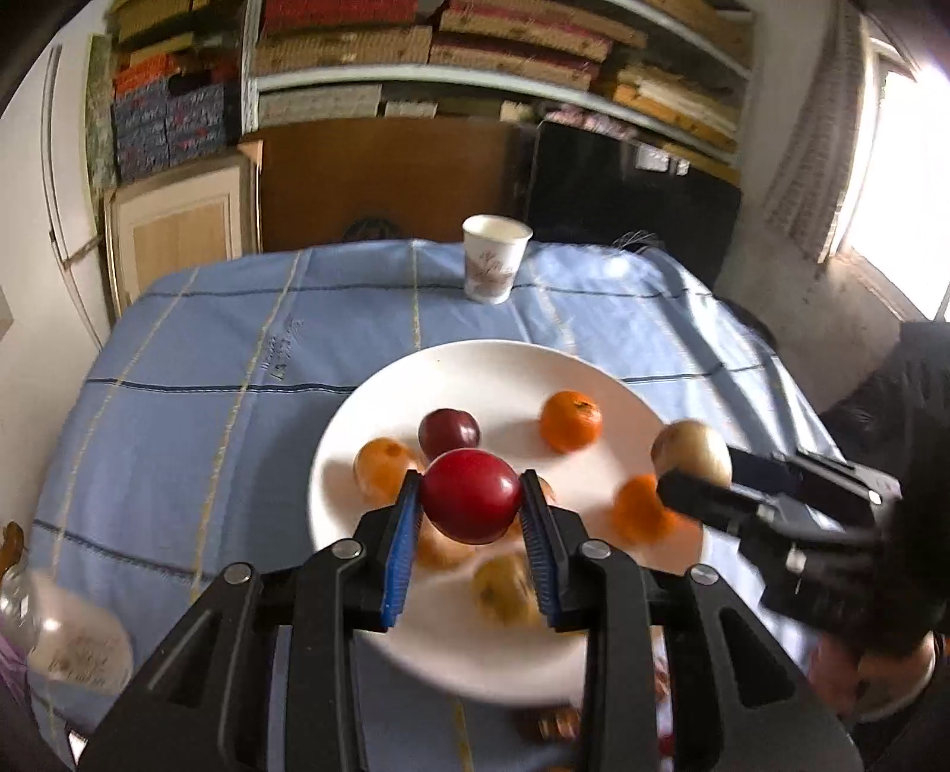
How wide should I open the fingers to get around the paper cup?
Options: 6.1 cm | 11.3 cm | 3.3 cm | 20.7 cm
6.1 cm
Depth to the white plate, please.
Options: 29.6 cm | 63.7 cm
29.6 cm
